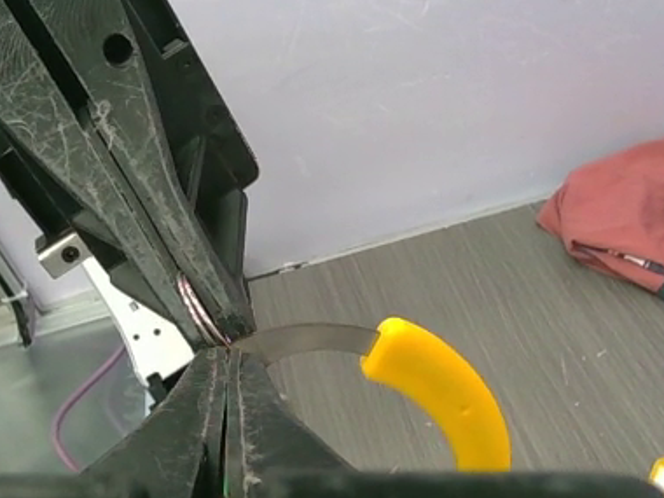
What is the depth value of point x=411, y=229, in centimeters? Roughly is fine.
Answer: 94
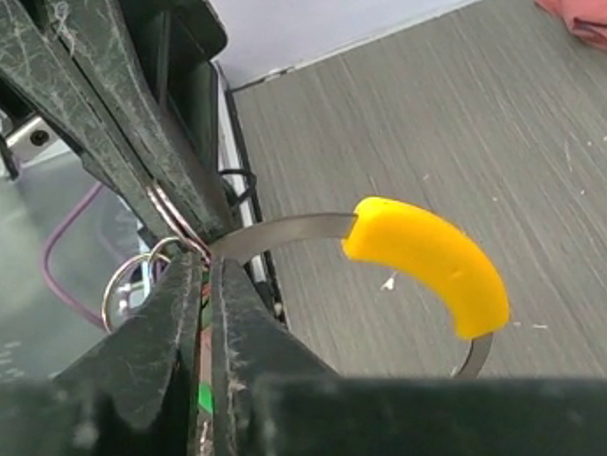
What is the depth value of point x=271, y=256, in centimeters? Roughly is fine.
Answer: 69
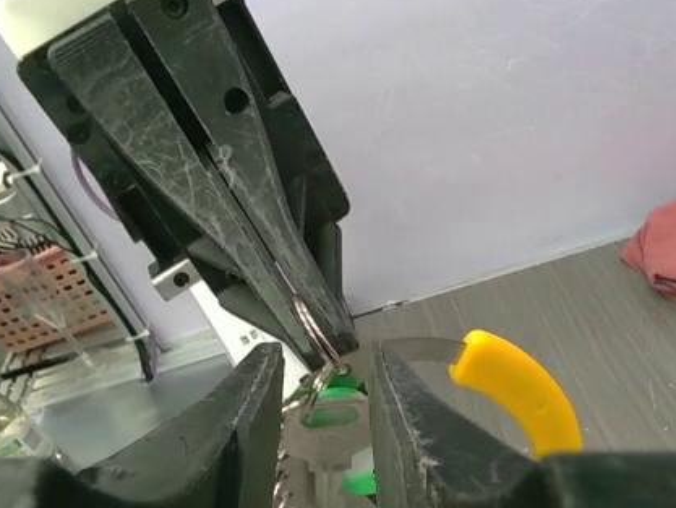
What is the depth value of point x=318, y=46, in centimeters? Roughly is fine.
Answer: 73
